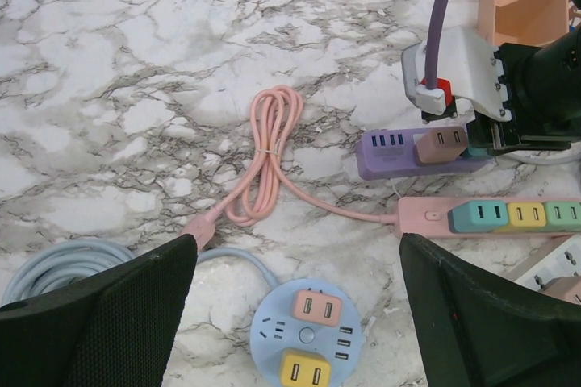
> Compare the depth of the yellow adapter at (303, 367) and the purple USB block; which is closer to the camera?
That's the yellow adapter.
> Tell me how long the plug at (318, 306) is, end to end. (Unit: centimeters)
Best guess, 4.0 cm.
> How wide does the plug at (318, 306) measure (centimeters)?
Around 2.7 cm across.
